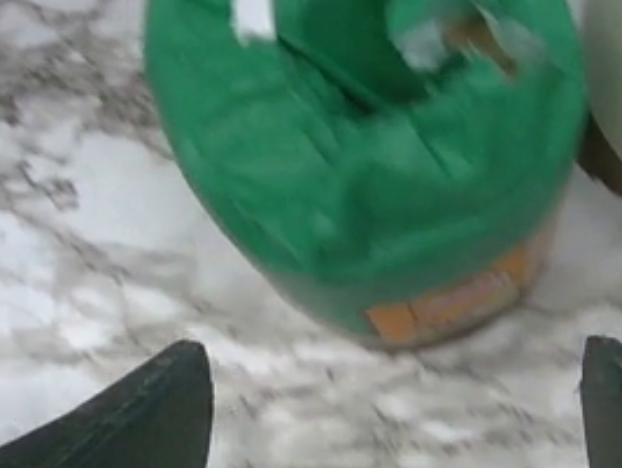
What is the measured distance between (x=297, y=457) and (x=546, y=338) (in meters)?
0.094

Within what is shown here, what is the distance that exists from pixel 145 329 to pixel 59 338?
3.1cm

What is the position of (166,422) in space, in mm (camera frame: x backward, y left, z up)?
(-126, 19, -25)

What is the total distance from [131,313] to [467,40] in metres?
0.183

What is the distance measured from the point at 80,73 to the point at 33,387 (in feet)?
0.390

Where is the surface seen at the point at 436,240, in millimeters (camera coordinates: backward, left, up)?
(-202, -28, -2)

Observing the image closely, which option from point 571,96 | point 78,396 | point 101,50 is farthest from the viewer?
point 101,50

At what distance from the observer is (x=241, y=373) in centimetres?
32.4

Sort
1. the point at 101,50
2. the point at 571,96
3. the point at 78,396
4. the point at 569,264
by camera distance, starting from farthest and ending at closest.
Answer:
the point at 101,50, the point at 78,396, the point at 569,264, the point at 571,96

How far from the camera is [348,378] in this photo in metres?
0.317

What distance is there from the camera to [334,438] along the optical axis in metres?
0.313

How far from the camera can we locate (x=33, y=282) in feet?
1.134

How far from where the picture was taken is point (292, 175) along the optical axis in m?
0.205

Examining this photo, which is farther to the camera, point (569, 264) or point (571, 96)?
point (569, 264)

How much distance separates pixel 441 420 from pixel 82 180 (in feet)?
0.521

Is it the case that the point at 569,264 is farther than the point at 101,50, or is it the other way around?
the point at 101,50

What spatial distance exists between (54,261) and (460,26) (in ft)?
0.655

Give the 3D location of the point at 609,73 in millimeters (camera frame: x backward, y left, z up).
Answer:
(-262, -88, 48)

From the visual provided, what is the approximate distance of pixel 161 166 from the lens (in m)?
0.348

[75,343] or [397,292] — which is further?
[75,343]

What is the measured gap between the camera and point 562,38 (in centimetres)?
20.9

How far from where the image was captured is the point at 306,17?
225mm

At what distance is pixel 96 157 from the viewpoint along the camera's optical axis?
0.353 metres
